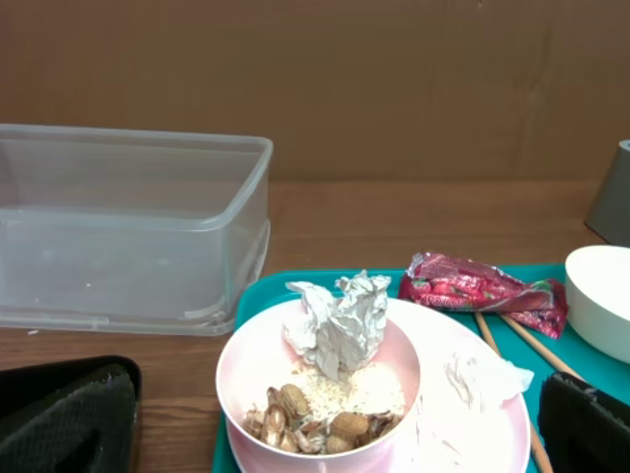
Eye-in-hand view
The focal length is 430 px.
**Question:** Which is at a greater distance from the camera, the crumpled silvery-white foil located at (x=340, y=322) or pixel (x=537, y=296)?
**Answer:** pixel (x=537, y=296)

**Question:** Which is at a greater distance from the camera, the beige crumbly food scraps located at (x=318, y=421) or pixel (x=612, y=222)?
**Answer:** pixel (x=612, y=222)

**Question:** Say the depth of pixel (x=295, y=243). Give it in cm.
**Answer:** 46.7 centimeters

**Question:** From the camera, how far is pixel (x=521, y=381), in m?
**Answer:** 0.257 meters

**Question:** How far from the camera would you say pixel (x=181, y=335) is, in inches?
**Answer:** 13.5 inches

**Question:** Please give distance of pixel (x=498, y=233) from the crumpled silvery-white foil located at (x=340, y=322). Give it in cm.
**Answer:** 31.6 centimeters

